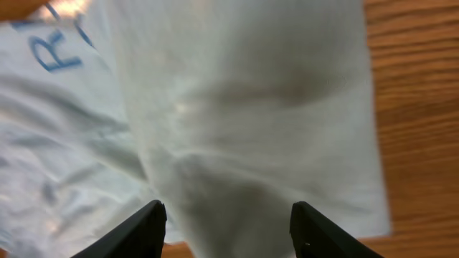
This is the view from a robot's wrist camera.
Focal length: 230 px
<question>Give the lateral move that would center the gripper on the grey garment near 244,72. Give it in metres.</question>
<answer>0.012 right</answer>
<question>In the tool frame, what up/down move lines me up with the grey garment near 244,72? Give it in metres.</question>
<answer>0.039 up</answer>
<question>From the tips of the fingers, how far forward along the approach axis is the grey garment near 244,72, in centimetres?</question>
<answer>9.1</answer>
